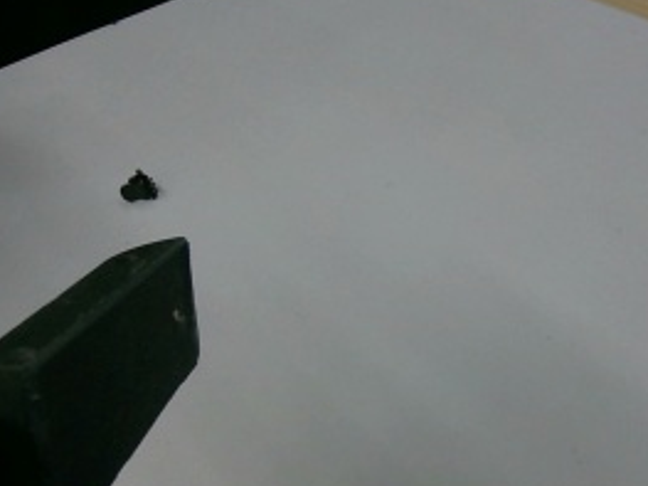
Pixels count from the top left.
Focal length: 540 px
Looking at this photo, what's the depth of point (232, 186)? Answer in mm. Approximately 268 mm.
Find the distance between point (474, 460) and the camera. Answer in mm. Close to 171 mm.
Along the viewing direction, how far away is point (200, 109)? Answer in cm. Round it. It's 31 cm away.
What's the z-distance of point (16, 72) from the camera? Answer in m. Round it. Looks like 0.35 m.
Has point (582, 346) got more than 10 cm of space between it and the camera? Yes
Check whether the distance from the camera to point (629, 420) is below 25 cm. Yes
